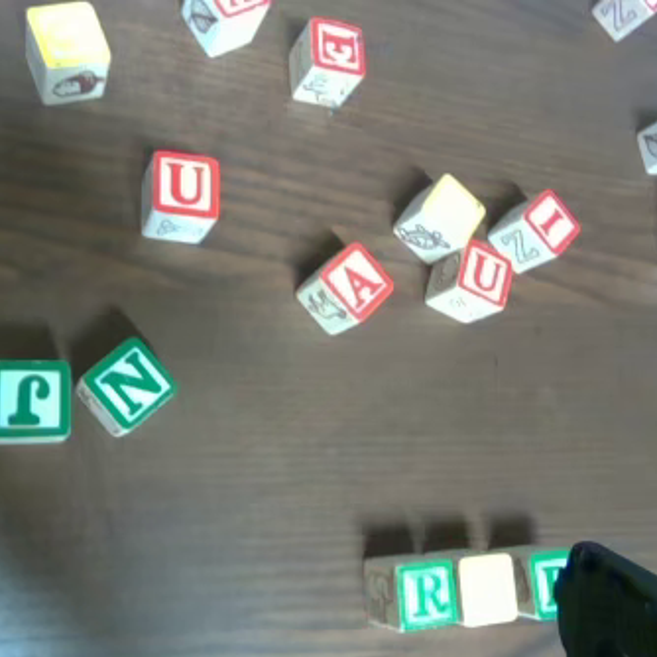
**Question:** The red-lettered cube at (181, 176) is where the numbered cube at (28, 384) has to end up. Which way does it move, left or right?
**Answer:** right

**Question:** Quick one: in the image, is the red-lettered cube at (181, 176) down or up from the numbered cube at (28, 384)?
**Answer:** up

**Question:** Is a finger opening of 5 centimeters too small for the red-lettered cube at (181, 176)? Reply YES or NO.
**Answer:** NO

